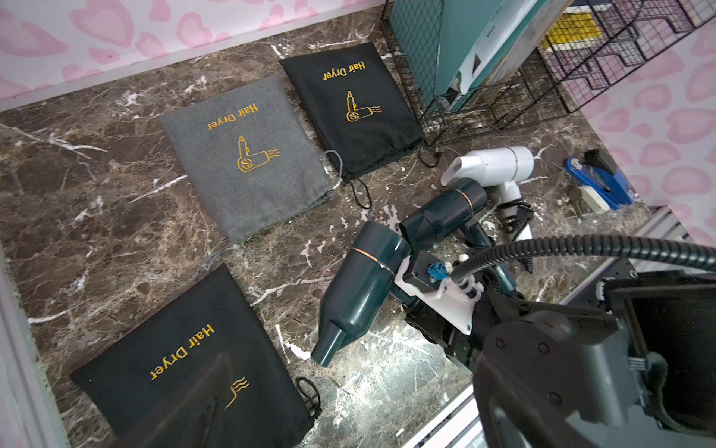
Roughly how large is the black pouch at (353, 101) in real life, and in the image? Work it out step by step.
Real size ≈ 23.3 cm
Edges: (328, 51), (385, 164)
Size in the image = √((385 - 328)² + (164 - 51)²) = 127 px
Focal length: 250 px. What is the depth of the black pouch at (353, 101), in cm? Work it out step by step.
Distance = focal length · real size / size in the image = 250 · 23.3 / 127 = 45.9 cm
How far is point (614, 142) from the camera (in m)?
0.63
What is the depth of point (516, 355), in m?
0.17
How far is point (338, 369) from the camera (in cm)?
38.4
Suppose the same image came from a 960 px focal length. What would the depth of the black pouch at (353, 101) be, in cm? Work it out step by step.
Distance = focal length · real size / size in the image = 960 · 23.3 / 127 = 176.1 cm
